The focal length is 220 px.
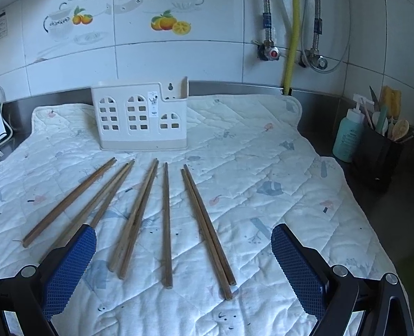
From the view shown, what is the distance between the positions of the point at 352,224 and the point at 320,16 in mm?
486

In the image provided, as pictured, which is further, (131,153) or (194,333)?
(131,153)

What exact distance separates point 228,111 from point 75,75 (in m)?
0.445

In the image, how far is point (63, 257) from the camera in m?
0.068

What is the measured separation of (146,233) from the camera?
0.256 metres

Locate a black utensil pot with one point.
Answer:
(381, 155)

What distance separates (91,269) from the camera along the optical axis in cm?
20.0

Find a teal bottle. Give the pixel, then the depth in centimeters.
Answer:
(348, 134), 42.3 centimeters

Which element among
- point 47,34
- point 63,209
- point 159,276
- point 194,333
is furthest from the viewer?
point 47,34

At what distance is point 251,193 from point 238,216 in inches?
2.25

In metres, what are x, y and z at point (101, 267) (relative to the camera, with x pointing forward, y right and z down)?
(0.204, -0.116, 0.114)

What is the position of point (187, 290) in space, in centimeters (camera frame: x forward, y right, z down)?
(19.5, -1.7, 12.5)

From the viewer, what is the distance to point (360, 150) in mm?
405

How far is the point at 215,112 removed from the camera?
21.20 inches

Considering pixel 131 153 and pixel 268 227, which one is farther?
pixel 131 153

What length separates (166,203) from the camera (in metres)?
0.300

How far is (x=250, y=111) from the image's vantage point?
540mm

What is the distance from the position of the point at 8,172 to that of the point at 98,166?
0.788ft

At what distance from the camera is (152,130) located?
1.366ft
